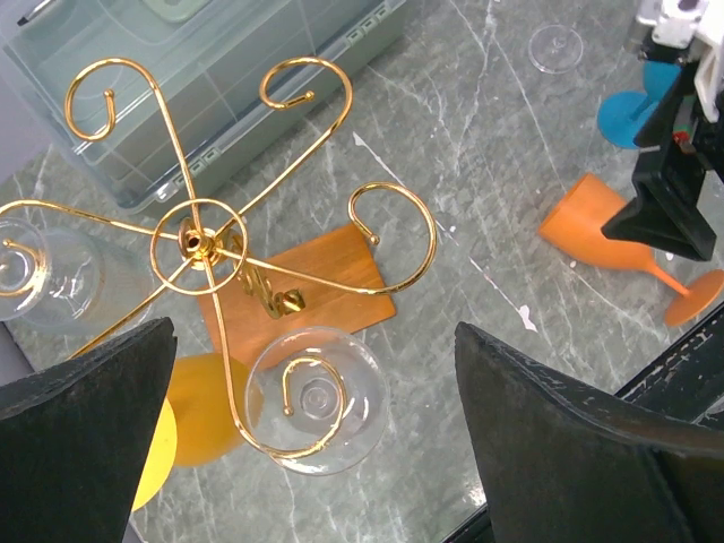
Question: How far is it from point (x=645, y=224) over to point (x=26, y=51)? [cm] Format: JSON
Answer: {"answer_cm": 55.2}

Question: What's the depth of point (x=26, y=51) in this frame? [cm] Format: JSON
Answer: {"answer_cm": 43.7}

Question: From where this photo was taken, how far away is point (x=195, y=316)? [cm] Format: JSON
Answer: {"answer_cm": 59.1}

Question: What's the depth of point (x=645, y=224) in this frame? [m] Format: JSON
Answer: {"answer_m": 0.362}

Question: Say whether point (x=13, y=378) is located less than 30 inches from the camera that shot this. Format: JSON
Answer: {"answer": true}

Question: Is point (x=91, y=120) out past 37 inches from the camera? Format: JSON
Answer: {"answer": false}

